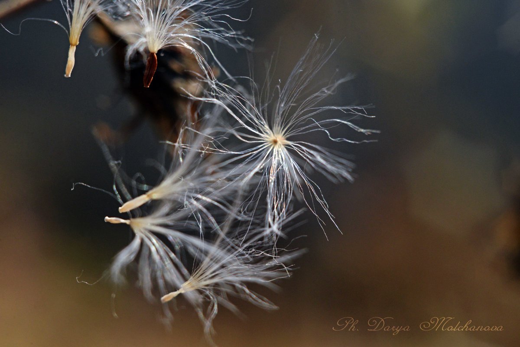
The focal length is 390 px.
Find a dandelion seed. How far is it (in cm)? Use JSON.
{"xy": [285, 133], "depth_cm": 3.1}
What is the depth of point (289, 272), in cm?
3.2
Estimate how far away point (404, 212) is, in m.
0.033
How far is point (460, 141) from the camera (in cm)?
3.3
